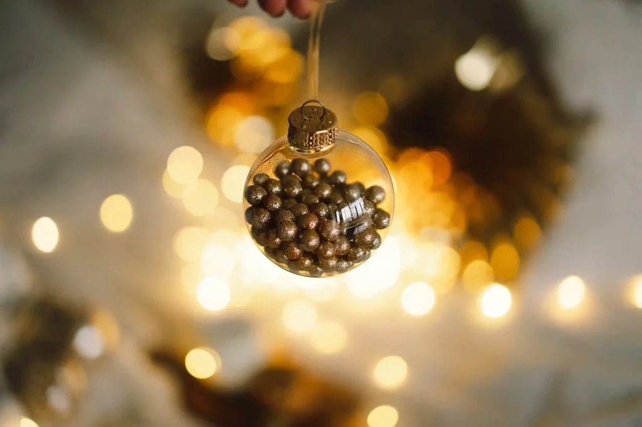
The gold ornament cap has a depth from the camera of 33.6 centimeters.
Measured from the camera, the closer of the clear glass ornament ball and the spot at pixel x=347, y=312 is the clear glass ornament ball.
The spot at pixel x=565, y=228 appears at a camera distance of 48.9 centimeters.
The clear glass ornament ball located at x=319, y=201 and the gold ornament cap located at x=312, y=128 are 3.1 centimeters apart.
